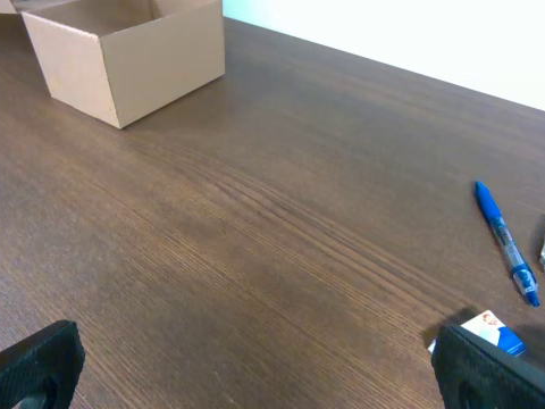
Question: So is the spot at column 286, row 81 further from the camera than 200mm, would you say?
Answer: Yes

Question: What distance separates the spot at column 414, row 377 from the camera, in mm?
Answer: The spot at column 414, row 377 sits about 235mm away.

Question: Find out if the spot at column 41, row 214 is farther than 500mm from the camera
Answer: No

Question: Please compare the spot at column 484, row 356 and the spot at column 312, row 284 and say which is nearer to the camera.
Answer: The spot at column 484, row 356 is nearer.

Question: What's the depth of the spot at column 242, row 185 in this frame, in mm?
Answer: 361mm from the camera.

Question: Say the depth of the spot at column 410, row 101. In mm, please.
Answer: 517mm or so.

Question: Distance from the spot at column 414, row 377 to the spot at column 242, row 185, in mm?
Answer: It's about 216mm.

